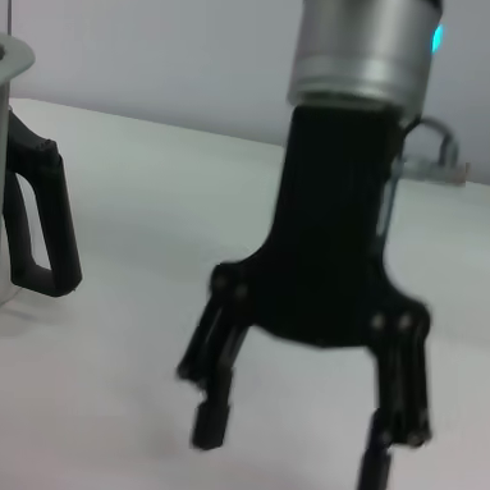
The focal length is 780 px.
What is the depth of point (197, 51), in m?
0.816
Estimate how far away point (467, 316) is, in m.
0.537
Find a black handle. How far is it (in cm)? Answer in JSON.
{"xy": [33, 158], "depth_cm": 41.9}
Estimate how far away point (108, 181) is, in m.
0.673
